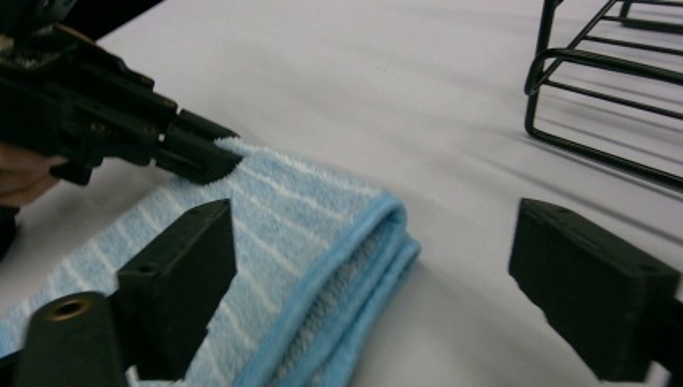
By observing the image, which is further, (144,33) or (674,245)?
(144,33)

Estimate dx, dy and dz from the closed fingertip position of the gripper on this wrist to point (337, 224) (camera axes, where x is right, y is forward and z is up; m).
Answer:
(-0.010, 0.024, -0.006)

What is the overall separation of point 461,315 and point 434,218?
4.5cm

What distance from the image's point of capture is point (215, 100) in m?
0.273

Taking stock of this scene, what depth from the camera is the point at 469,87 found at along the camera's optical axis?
0.685ft

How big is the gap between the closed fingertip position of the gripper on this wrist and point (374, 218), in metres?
0.015

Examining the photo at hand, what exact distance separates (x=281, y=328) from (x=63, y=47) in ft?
0.574

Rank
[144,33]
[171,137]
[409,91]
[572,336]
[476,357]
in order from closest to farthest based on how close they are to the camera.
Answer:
[572,336], [476,357], [171,137], [409,91], [144,33]

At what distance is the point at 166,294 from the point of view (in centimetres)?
6.2

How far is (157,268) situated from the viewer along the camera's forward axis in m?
0.063

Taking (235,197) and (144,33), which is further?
(144,33)

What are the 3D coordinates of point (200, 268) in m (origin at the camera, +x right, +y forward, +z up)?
(-0.030, 0.075, -0.016)

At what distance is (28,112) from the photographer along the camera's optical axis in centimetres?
14.2

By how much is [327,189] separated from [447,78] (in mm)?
122

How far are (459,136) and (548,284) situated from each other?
12.0 cm

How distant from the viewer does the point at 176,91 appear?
300 mm

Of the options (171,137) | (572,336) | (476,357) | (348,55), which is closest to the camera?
(572,336)

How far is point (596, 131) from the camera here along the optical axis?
0.167 metres

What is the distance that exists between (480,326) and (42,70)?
212mm

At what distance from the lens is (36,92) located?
0.461 feet

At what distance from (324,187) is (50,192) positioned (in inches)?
9.10

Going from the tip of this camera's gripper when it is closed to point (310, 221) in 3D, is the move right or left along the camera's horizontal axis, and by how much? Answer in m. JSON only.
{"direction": "left", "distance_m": 0.021}

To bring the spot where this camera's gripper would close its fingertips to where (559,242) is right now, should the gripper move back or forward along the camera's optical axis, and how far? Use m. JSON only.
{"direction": "back", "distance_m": 0.037}

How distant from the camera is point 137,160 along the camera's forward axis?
17.1cm

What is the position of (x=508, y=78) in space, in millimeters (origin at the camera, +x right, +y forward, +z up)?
(99, 205, 68)

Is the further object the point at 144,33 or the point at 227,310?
the point at 144,33

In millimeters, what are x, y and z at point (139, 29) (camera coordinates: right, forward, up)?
(-243, 419, 197)
